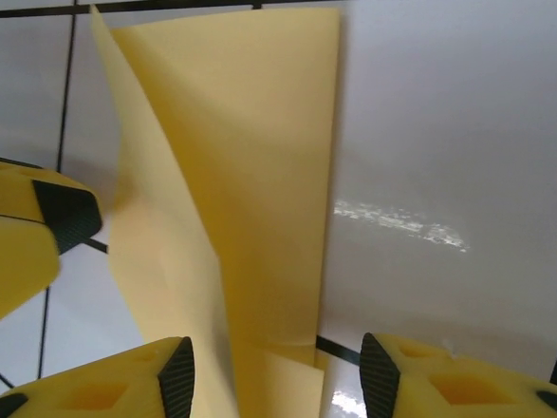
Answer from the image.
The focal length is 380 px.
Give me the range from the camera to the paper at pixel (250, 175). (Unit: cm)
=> Around 12.2 cm
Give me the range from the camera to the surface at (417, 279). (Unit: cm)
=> Around 9.8 cm
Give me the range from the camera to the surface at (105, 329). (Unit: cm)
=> Around 16.1 cm
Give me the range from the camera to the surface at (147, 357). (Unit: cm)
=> Around 7.8 cm
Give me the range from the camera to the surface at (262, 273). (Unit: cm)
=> Around 12.1 cm
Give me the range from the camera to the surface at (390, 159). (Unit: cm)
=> Around 10.1 cm
